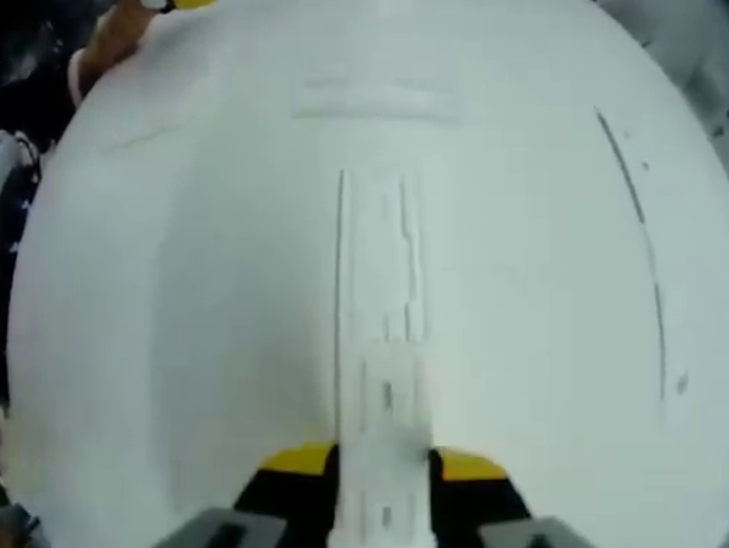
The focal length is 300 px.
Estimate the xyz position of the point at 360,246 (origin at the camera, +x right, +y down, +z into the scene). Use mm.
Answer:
(-2, -12, 135)

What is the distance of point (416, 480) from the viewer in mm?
98

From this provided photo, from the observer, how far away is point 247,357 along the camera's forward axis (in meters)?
0.120

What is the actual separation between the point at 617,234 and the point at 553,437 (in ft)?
0.448

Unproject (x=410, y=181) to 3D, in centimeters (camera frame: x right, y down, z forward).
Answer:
(2.3, -4.7, 14.5)

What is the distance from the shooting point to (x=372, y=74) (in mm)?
170

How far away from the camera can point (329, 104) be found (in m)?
0.160

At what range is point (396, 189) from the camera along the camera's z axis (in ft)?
0.471

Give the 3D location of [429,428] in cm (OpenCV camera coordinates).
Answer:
(2.7, 6.5, 11.3)

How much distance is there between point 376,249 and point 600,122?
0.792ft

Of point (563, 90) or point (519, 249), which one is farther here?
point (563, 90)

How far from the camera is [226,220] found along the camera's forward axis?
13.8cm

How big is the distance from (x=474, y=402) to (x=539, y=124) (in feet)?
0.614

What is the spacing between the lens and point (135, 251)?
0.133 metres

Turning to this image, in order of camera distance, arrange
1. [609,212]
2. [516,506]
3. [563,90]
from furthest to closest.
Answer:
[563,90] → [609,212] → [516,506]

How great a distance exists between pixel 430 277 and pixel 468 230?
0.032 metres

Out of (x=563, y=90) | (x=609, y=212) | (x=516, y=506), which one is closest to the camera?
(x=516, y=506)

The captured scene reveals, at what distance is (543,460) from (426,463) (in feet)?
0.223

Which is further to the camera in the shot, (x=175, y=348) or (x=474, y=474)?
(x=175, y=348)

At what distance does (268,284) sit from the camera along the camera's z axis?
129mm

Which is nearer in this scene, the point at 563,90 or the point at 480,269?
the point at 480,269

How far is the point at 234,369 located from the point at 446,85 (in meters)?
0.210

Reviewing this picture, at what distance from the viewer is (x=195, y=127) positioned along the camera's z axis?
0.157 m
